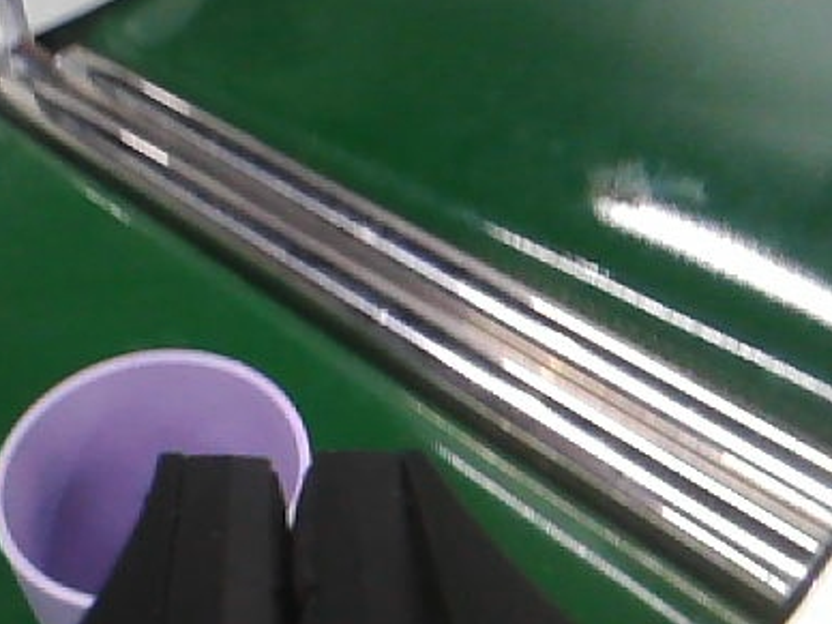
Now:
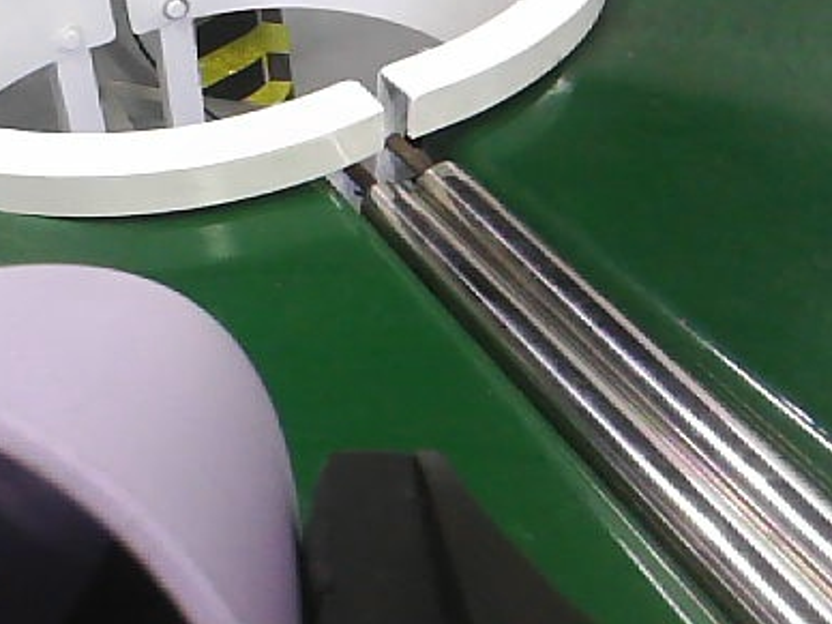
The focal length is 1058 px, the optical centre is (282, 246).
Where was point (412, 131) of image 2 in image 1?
[35, 25]
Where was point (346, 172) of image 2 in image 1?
out of view
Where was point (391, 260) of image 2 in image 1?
[23, 141]
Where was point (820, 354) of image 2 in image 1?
[442, 141]
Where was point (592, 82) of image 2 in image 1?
out of view
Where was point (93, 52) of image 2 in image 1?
out of view
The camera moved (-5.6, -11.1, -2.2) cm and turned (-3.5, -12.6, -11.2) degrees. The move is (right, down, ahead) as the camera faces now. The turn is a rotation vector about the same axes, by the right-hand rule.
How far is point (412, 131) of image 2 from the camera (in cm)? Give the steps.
Same point in image 1: (35, 25)
Lens distortion: small
With the camera's turn undone = (35, 25) rotated by (3.5, 12.6, 11.2) degrees = (322, -59)
Disparity in y = -59 - 131 = -190 px
Pixels from centre = -59 - 246 = -305 px
Depth = (focal length * move down - pixels from centre * move ahead) / disparity = (1058 * (-11.1) - (-305) * (-2.2)) / (-190) = (-11743.8 - 671) / (-190) = -12414.8 / (-190) = 65.3 cm
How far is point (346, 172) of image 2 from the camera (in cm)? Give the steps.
Same point in image 1: out of view, so can't triangulate
Depth ~ 64.9 cm
